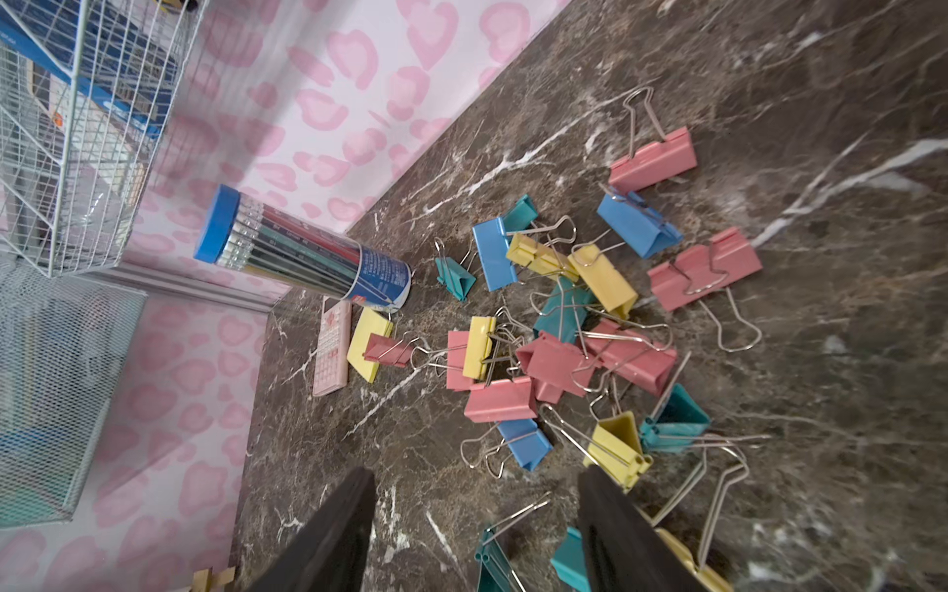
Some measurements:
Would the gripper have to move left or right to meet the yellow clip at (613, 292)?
right

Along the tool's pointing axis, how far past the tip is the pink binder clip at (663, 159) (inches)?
6.8 in

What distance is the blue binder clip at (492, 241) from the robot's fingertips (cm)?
19.5 cm

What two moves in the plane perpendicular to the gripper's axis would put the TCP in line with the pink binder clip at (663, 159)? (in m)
right: 0.125 m, up: 0.066 m

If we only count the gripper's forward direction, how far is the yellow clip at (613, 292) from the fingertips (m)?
0.130 m

